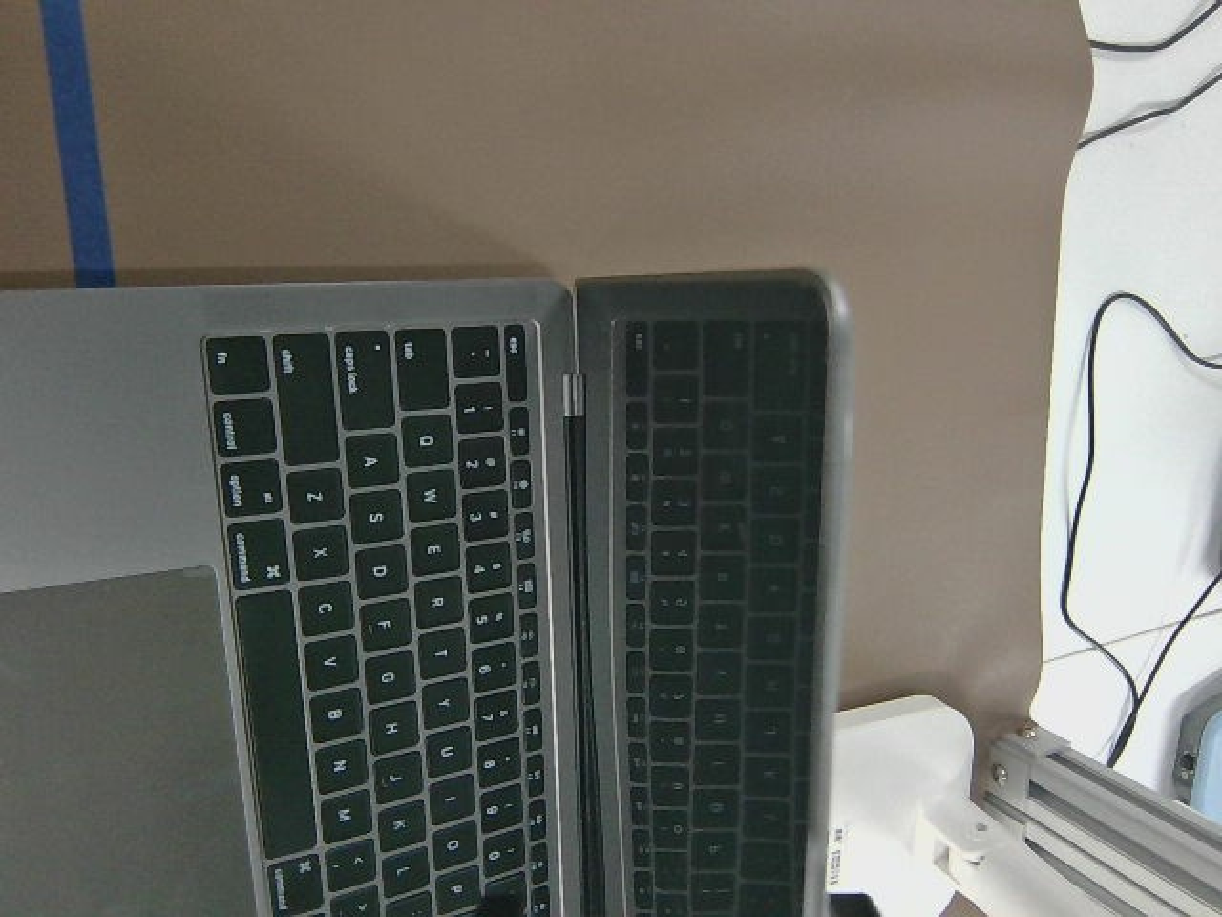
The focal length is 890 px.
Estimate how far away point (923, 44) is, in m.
0.363
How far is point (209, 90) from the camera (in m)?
0.262
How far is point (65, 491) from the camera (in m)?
0.258
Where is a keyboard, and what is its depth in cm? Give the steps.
Location: (375, 449)
Edge pixels: (236, 630), (538, 619)
Apparent span = sqrt((538 - 236)^2 + (630 - 619)^2) = 302 px
Actual span: about 10.2 cm
Distance from the camera = focal length * actual span / apparent span = 890 * 10.2 / 302 = 30.1 cm
